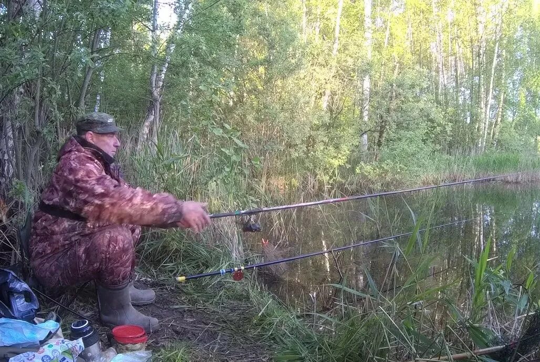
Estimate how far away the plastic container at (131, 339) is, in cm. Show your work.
Edges: (113, 338), (147, 338)
Actual span ≈ 15.2 cm
Apparent span = 147 − 113 = 34 px
Focal length ≈ 420 px
Depth = focal length × actual span / apparent span = 420 × 15.2 / 34 = 187.8 cm
